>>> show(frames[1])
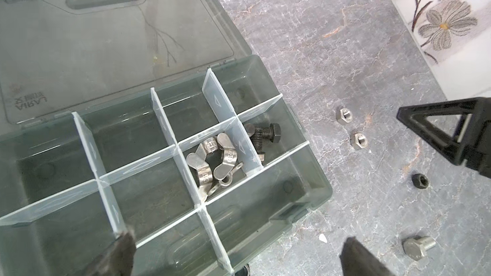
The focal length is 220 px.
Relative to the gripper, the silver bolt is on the right.
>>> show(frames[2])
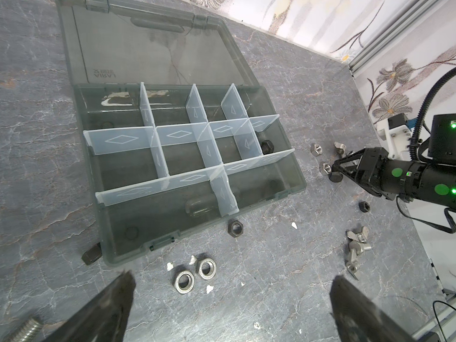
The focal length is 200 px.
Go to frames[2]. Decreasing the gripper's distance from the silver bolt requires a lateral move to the left.
